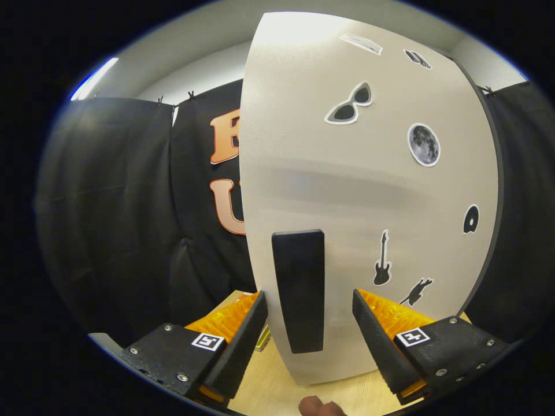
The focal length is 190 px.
- nearest to cam (the point at (225, 256)|the point at (196, 341)): the point at (196, 341)
- the point at (247, 291) depth estimate: 90.9 centimeters
- farther-by the point at (235, 296) vs the point at (392, 345): 79.5 centimeters
- the point at (161, 145) / the point at (235, 296) distance: 103.9 centimeters
- the point at (161, 145) observed depth: 91.2 centimeters
